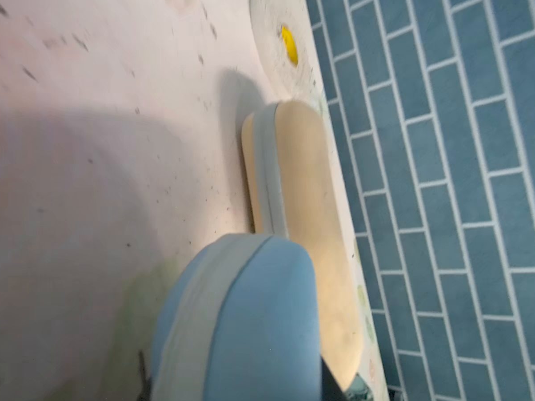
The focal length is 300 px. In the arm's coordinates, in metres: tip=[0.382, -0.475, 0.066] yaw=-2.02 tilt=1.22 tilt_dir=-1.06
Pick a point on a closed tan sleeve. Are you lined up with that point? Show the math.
Closed tan sleeve: at (303, 212)
Spot straight below the gripper: (144, 329)
Error right in the picture ≈ 0.072 m
Error up in the picture ≈ 0.054 m
Picture right, in the arm's axes = (cos(yaw), sin(yaw)) = (cos(-2.02), sin(-2.02)) = (-0.434, -0.901)
Picture up, in the arm's axes = (-sin(yaw), cos(yaw)) = (0.901, -0.434)
Move = error right × picture right + error up × picture up = 0.072 × (-0.434, -0.901) + 0.054 × (0.901, -0.434) = (0.017, -0.088) m
New position = tip + move = (0.382, -0.475) + (0.017, -0.088) = (0.399, -0.563) m
Distance to move = √(0.017² + (-0.088)²) = 0.090 m
Lined up (within 0.02 m)? 0.090 ≥ 0.02, so no
